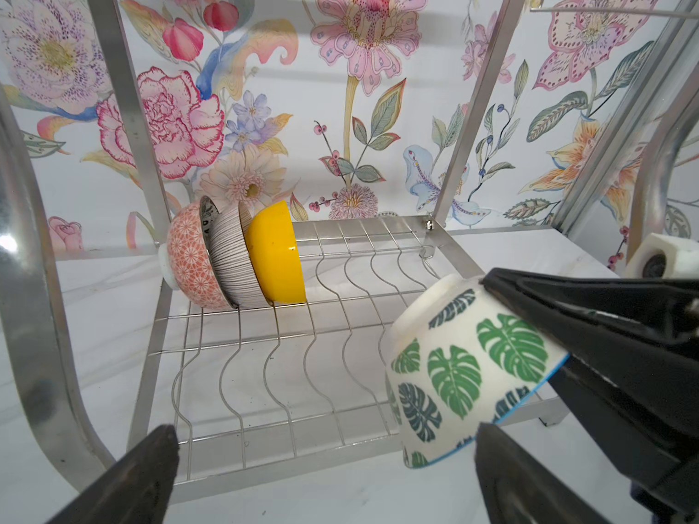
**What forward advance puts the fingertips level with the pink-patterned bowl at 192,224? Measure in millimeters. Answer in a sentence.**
The forward distance from the fingertips along the gripper's axis to the pink-patterned bowl at 192,224 is 205 millimeters.

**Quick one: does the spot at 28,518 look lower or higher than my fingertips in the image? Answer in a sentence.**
In the image, the spot at 28,518 appears lower than the fingertips.

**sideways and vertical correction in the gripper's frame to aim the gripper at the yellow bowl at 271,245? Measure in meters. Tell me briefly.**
You'd move 0.053 meters left and 0.027 meters down.

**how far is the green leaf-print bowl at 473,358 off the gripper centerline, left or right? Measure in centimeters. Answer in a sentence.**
The arm's lateral step to align the jaws with the green leaf-print bowl at 473,358 is 5.8 centimeters right.

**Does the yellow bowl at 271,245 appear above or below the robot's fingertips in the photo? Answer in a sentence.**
In the photo, the yellow bowl at 271,245 is above the robot's fingertips.

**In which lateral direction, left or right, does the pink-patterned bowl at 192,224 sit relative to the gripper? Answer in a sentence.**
Horizontally, the pink-patterned bowl at 192,224 is offset from the gripper to the left.

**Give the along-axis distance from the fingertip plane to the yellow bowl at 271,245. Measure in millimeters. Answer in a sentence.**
Projected onto the approach axis, the distance from the fingertips to the yellow bowl at 271,245 comes to 212 millimeters.

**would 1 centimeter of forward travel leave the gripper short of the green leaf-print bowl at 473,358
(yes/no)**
Yes.

